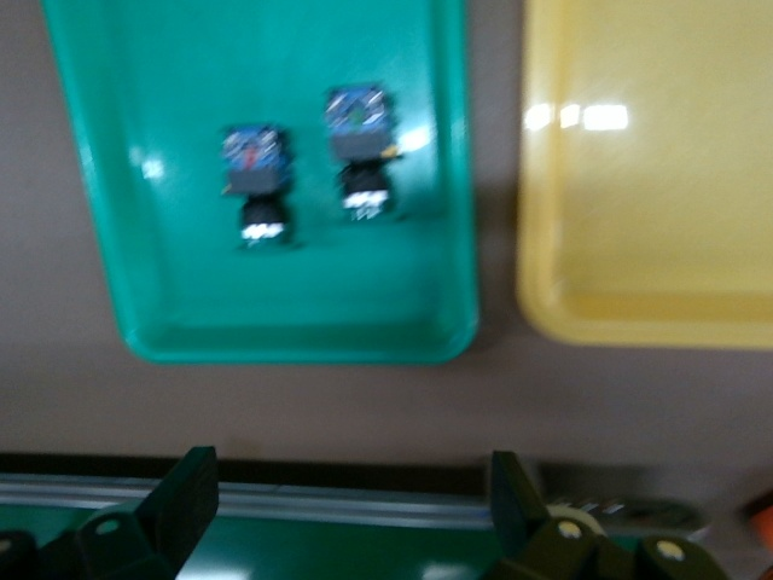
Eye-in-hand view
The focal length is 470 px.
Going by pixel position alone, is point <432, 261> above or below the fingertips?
Point <432, 261> appears above the fingertips in the photo.
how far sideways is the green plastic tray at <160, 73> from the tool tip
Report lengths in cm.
Best guess: 13.8 centimetres to the left.
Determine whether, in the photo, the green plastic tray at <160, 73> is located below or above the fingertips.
In the photo, the green plastic tray at <160, 73> is above the fingertips.
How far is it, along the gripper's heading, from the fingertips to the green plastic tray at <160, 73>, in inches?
Estimated 6.4 inches.
